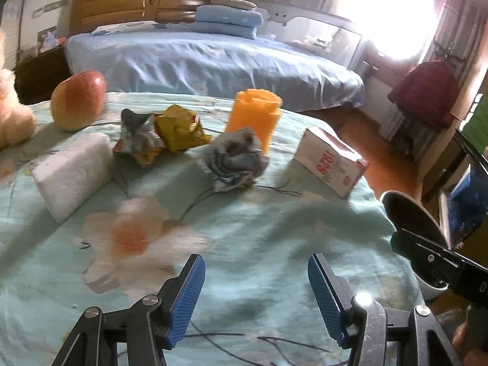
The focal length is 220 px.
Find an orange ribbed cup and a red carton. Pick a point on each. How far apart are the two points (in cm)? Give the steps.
Orange ribbed cup: pixel (256, 108), depth ≈ 20.1 cm
Red carton: pixel (322, 153), depth ≈ 24.5 cm
Difference across the image ≈ 8.6 cm
Depth difference = 24.5 - 20.1 = 4.4 cm
Distance = √(difference across the image² + depth difference²) = √(8.6² + 4.4²) = 9.7 cm
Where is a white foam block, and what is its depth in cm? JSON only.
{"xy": [75, 172], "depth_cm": 12.9}
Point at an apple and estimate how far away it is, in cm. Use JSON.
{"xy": [89, 88], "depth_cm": 18.5}
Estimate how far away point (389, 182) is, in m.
1.374
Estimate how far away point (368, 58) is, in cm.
184.9
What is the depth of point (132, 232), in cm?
15.2
